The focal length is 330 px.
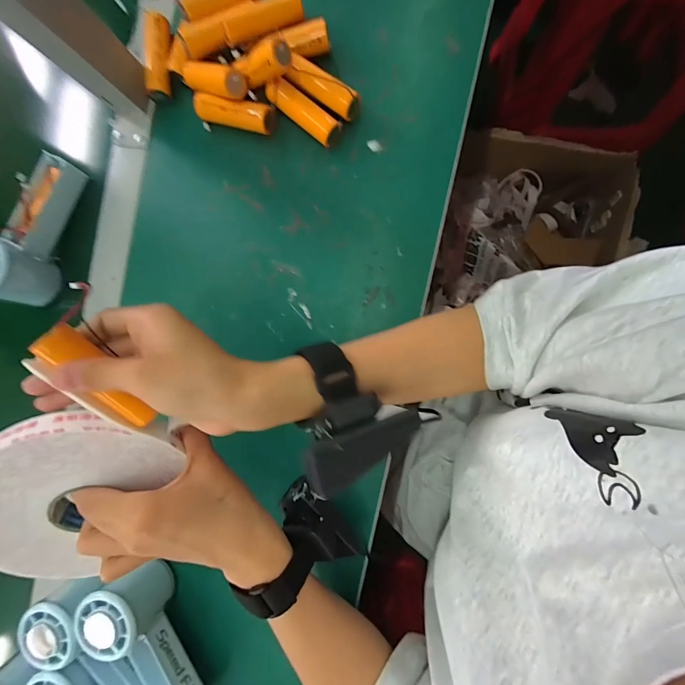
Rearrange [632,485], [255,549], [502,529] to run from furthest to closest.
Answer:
[255,549], [502,529], [632,485]

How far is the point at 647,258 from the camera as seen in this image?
0.190 meters

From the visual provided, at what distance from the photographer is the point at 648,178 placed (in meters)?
1.089

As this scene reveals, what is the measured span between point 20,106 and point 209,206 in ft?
1.572

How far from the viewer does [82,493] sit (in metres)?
0.207

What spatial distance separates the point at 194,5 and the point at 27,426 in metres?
0.357

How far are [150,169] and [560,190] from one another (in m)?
0.808

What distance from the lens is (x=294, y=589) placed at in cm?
23.0

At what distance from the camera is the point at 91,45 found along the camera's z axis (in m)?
0.269

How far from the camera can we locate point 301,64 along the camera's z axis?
0.287m

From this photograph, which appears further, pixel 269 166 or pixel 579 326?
pixel 269 166

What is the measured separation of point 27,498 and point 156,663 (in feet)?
0.687

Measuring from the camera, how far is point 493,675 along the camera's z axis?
6.57 inches

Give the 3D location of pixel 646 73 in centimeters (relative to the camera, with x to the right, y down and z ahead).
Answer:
(79.5, -70.4, 86.9)

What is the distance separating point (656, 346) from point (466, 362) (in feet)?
0.339

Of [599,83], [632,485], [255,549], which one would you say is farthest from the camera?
[599,83]

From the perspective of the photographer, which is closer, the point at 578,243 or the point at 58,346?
the point at 58,346

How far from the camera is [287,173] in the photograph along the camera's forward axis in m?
0.311

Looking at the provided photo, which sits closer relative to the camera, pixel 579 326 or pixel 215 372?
pixel 215 372

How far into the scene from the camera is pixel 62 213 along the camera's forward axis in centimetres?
33.9

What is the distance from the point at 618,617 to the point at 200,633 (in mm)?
369

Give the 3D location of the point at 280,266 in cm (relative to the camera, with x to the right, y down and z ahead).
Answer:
(-5.8, -7.2, 31.3)

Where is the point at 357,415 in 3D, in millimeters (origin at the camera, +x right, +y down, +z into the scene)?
(8, 41, 186)
